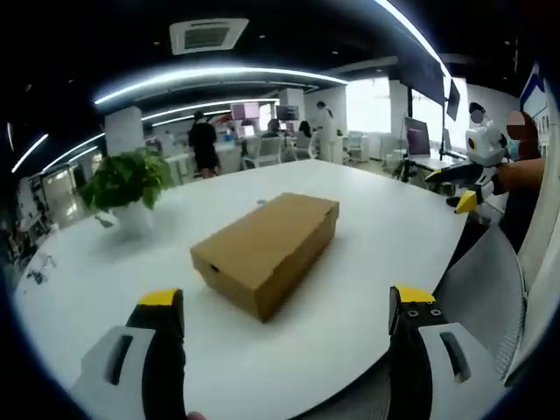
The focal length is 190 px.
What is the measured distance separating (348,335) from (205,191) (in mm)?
866

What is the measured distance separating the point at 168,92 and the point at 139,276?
567.3 cm

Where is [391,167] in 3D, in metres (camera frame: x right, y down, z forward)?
(1.556, -0.607, 2.393)

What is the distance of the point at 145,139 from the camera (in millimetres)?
4396

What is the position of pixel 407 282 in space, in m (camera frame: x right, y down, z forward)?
(0.235, 0.144, 0.284)

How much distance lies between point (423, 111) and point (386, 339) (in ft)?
17.003

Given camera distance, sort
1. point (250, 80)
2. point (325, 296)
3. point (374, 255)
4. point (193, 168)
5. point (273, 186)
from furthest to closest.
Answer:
1. point (250, 80)
2. point (193, 168)
3. point (273, 186)
4. point (374, 255)
5. point (325, 296)

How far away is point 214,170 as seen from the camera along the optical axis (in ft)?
9.093

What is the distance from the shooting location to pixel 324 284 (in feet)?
1.032

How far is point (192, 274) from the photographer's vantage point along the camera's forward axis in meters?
0.346

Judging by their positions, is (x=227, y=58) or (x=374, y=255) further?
(x=227, y=58)

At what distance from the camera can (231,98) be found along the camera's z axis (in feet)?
18.077

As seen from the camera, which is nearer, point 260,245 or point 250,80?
point 260,245

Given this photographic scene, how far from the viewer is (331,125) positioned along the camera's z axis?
137.33 inches

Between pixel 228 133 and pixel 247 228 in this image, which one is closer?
pixel 247 228

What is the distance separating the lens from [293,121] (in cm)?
397.0

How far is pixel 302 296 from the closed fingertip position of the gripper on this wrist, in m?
0.200

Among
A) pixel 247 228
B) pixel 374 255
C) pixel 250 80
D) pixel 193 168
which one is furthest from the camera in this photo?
pixel 250 80

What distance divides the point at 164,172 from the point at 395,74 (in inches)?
214.98

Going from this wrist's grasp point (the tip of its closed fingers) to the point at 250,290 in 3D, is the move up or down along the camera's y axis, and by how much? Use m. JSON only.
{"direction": "down", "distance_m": 0.049}

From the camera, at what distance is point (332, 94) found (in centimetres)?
535.4

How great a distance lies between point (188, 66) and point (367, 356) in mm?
4746

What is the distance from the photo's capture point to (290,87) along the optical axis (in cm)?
554.3

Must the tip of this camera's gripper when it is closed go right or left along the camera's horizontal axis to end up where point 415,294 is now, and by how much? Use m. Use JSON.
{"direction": "right", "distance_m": 0.078}

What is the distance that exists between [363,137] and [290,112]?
7.142 ft

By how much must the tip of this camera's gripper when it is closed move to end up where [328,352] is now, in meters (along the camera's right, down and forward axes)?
(0.060, 0.147, 0.069)

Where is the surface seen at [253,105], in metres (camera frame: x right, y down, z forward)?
(-0.670, -2.054, 3.249)
